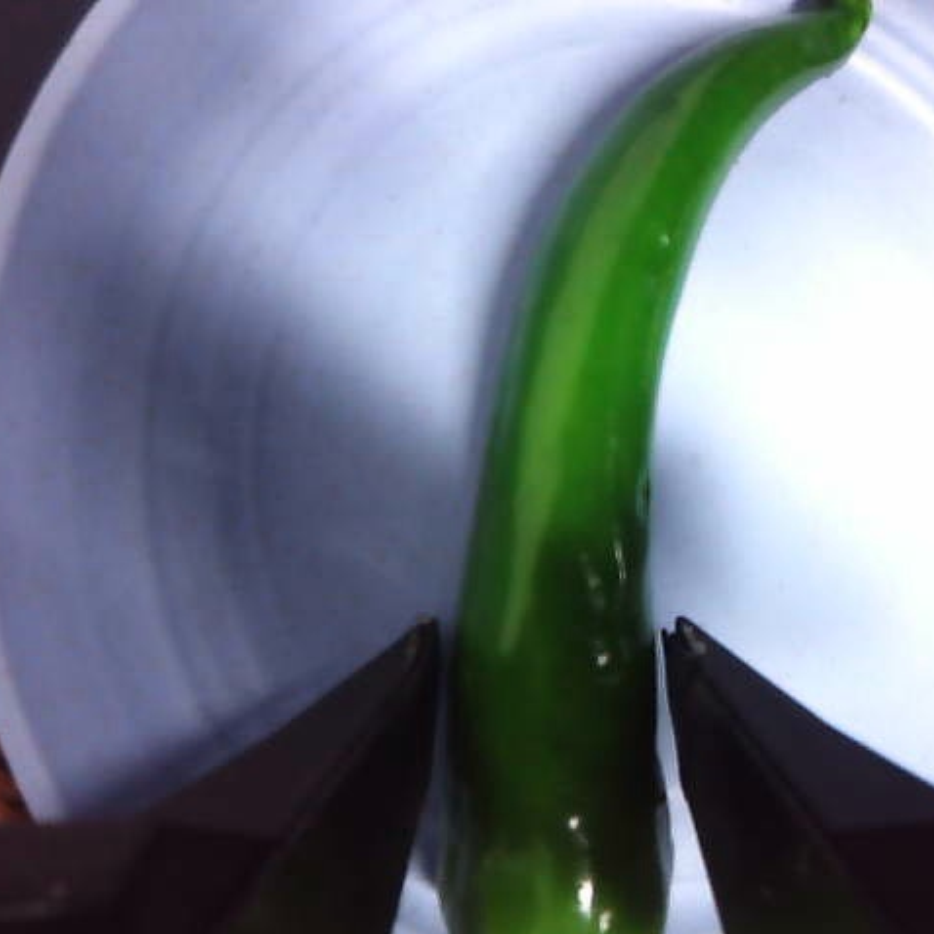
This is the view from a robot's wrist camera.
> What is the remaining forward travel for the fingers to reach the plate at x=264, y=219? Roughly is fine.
4 centimetres.
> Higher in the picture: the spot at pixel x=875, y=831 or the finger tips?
The finger tips are higher in the picture.
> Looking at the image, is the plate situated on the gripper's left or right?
Left.
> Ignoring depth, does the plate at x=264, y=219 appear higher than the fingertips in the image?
Yes.
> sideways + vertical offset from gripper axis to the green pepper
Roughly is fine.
Left: 0 centimetres, then down: 1 centimetre.
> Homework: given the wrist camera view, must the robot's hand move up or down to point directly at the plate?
Up.
